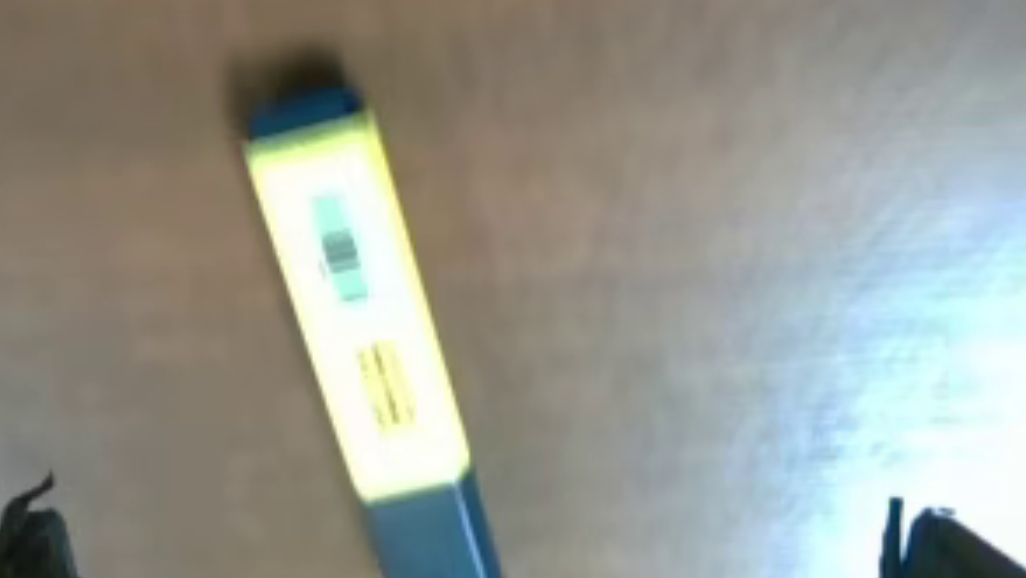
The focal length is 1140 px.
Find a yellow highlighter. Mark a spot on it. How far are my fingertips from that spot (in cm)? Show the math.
Where the fingertips would meet: pixel (488, 570), depth ≈ 9.5 cm
Yellow highlighter: pixel (309, 152), depth ≈ 21.1 cm
Ahead = object depth - fingertip depth = 21.1 - 9.5 = 11.6 cm
Right of the fingertips ≈ -3.3 cm
Down from the fingertips ≈ -3.5 cm
Straight-line distance = sqrt(ahead^2 + right^2 + down^2) = sqrt(11.6^2 + (-3.3)^2 + (-3.5)^2) = 12.6 cm
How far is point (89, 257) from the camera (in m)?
0.234
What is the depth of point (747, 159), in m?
0.226
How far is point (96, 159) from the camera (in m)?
0.228
